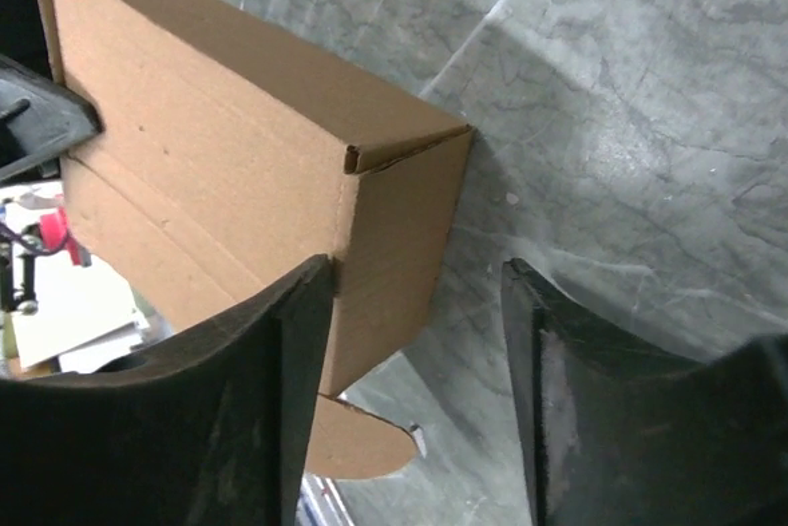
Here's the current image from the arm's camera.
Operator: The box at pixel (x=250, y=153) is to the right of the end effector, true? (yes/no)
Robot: no
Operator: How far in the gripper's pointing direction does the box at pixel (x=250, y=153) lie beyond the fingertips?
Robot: Something like 0.03 metres.
